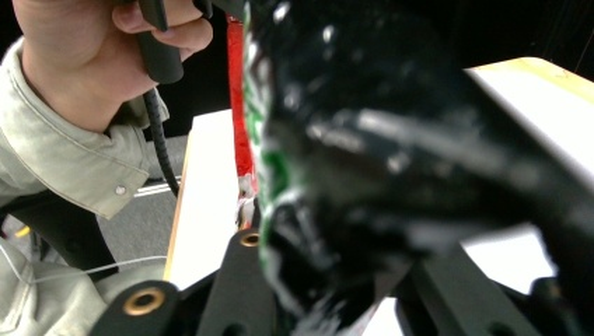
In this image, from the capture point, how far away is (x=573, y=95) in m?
0.394

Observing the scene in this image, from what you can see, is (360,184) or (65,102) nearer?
(360,184)

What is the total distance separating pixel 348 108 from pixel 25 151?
292mm

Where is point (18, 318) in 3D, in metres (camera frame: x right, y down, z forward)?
(-0.274, 0.149, 0.300)

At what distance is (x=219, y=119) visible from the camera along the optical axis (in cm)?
45.8

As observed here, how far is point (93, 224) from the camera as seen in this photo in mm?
476

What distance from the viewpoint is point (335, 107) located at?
0.055m

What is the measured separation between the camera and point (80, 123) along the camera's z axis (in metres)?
0.241

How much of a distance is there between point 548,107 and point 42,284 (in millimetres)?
641

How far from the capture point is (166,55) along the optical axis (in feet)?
0.675

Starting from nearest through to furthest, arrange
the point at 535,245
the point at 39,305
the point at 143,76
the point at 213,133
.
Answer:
the point at 143,76 < the point at 535,245 < the point at 39,305 < the point at 213,133

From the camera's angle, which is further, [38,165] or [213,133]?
[213,133]

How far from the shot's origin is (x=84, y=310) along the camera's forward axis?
314 mm

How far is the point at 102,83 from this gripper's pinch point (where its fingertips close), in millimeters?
187

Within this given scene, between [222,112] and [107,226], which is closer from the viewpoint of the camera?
[222,112]

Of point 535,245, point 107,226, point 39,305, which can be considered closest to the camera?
point 535,245

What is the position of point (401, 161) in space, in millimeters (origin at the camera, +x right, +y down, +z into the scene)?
(18, -1, 52)

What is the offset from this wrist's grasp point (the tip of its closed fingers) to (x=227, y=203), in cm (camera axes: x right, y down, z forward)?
(-8.2, 3.2, 21.3)

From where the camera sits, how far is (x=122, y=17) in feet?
0.528

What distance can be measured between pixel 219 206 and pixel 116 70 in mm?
163

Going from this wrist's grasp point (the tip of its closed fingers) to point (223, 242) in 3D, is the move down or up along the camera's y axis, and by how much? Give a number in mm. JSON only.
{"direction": "down", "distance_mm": 65}

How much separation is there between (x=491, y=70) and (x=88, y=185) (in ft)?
1.810

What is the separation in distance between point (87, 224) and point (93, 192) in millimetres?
230

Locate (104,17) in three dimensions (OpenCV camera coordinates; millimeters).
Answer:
(-115, -90, 181)

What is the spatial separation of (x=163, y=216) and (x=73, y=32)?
4.453ft

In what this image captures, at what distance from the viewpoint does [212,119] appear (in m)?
0.461

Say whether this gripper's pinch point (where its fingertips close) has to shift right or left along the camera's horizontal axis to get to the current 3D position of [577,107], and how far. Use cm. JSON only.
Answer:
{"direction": "right", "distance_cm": 34.1}
